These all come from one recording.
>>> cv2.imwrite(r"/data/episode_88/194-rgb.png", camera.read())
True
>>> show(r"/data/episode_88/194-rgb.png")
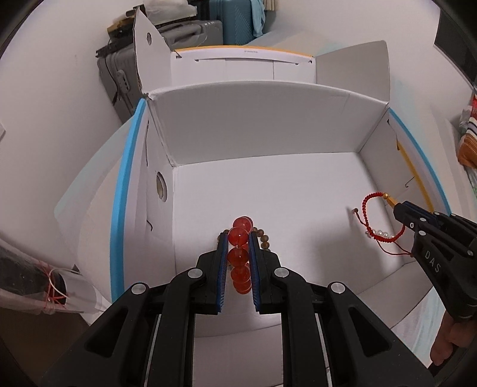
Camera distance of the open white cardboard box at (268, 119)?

Roughly 8.0 inches from the viewpoint.

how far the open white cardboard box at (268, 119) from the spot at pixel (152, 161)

approx 5.5 inches

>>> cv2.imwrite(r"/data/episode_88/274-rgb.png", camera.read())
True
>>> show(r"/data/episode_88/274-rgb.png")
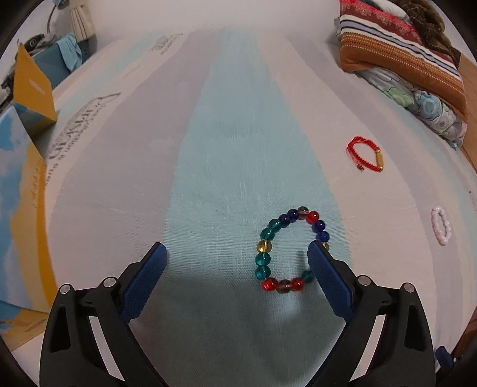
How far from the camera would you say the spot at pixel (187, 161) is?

6.8 inches from the camera.

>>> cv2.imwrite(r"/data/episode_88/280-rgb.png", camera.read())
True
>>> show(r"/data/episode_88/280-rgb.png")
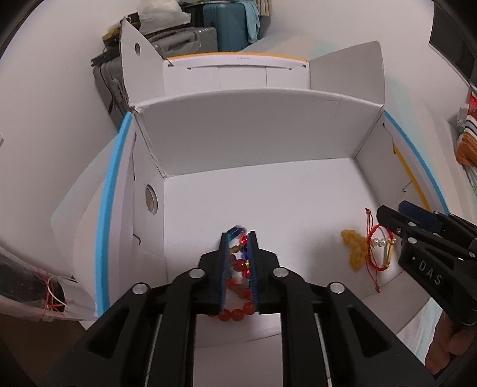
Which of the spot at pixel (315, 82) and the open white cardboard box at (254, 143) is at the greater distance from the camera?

The spot at pixel (315, 82) is more distant.

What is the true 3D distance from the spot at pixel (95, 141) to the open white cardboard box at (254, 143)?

Looks like 27.2 inches.

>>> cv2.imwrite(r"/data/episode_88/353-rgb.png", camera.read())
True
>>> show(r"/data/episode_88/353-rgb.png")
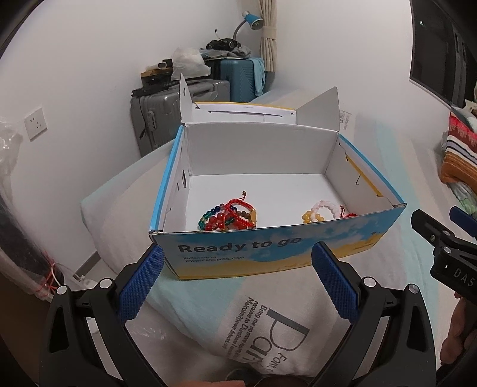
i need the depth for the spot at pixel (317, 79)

About 38.2 inches.

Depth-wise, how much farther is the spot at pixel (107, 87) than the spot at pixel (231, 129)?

Roughly 7.5 inches.

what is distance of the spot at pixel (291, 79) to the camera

That's 41.9 inches.

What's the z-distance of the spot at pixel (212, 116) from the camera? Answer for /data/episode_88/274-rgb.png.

Estimated at 8.7 inches.

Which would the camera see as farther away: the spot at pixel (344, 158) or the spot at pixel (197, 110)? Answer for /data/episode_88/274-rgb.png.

That's the spot at pixel (197, 110).

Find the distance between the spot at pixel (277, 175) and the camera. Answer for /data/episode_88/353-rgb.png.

Its depth is about 16.0 inches.

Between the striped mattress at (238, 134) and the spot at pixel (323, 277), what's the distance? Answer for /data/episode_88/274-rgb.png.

Estimated: 6.6 inches.

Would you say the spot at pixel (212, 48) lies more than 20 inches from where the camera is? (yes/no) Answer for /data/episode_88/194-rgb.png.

no

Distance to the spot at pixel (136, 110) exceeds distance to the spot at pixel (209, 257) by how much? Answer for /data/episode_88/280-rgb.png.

The spot at pixel (136, 110) sits 2.1 inches further back.

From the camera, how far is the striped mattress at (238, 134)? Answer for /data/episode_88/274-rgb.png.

Looks like 7.9 inches.

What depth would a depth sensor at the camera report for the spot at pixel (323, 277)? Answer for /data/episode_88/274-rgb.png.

I'd estimate 3.4 inches.

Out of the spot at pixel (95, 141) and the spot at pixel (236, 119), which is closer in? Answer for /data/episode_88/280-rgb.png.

Pretty sure it's the spot at pixel (236, 119).

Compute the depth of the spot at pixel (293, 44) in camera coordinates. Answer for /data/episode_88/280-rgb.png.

Maybe 25.2 inches.

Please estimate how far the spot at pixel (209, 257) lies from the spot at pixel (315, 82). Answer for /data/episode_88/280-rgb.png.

Estimated: 17.4 inches.

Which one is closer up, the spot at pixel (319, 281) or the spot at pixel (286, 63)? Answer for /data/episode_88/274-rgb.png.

The spot at pixel (319, 281) sits closer.

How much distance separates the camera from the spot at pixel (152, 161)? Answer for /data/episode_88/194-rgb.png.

Approximately 6.4 inches.

